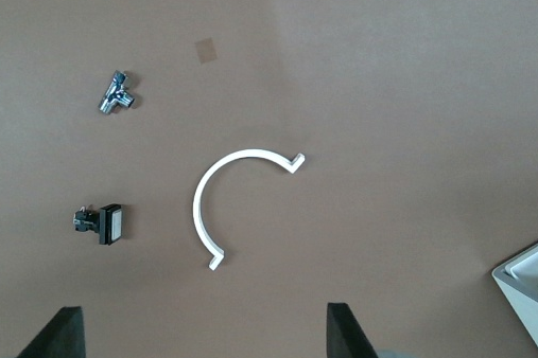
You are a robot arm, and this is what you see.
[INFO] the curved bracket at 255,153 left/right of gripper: Right
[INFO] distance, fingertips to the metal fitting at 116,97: 43 cm
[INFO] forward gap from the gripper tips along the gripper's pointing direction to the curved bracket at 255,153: 39 cm
